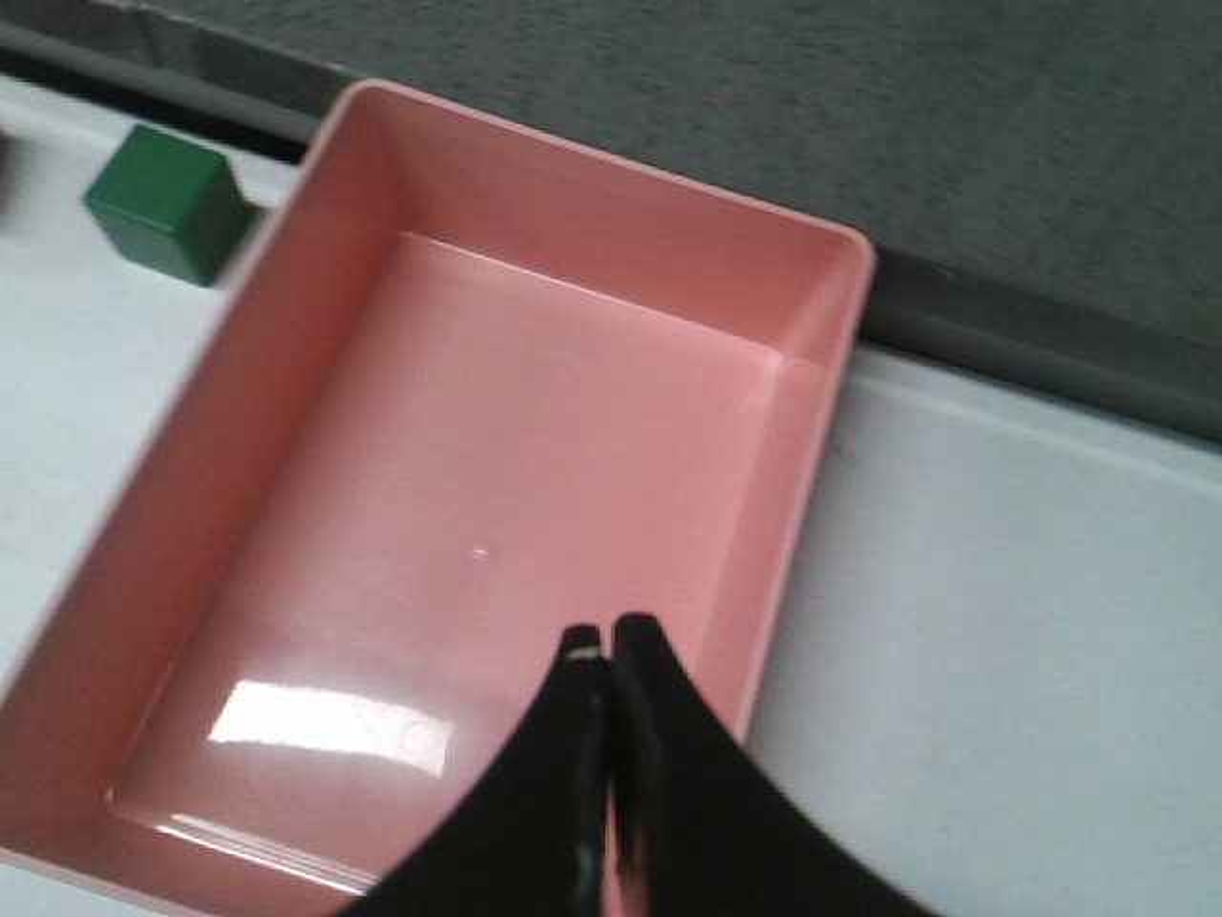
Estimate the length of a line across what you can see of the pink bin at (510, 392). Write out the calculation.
True span ≈ 23.2 cm
Edge pixels: (148, 455), (765, 651)
Span in the image = √((765 − 148)² + (651 − 455)²) = 647 px
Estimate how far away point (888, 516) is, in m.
0.468
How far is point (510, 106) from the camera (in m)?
0.420
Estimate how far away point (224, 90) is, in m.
0.462
